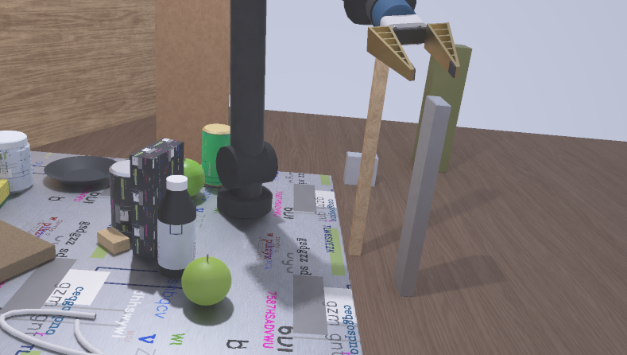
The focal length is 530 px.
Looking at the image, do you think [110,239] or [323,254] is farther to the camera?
[323,254]

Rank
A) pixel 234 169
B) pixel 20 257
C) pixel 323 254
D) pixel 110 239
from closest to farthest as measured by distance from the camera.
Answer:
pixel 20 257, pixel 110 239, pixel 323 254, pixel 234 169

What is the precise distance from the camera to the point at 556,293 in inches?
103.56

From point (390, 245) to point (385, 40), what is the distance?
2.327 metres

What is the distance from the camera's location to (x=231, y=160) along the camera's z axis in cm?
95.8

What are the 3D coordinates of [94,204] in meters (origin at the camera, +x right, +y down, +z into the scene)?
(-0.411, 0.052, 0.984)

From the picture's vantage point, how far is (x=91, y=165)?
3.737 feet

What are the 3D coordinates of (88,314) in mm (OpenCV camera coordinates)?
(-292, 177, 677)

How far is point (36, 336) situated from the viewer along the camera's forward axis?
63.8 cm

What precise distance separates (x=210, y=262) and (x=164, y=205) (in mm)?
109

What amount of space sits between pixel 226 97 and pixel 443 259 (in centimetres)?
147.8

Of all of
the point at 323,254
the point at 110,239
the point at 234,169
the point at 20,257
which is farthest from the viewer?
the point at 234,169

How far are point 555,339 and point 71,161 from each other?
6.787 ft

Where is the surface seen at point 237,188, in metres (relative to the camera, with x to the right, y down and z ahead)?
(-0.144, 0.020, 0.992)

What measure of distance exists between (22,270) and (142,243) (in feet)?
0.557

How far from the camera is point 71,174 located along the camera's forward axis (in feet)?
3.587

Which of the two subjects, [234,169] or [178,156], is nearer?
[178,156]

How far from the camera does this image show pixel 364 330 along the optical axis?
219.3cm

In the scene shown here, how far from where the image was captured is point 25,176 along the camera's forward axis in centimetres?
99.8

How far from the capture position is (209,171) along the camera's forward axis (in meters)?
1.107

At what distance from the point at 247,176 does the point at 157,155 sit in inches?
8.51

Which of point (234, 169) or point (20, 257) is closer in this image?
point (20, 257)

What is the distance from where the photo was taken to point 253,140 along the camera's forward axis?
0.963 metres
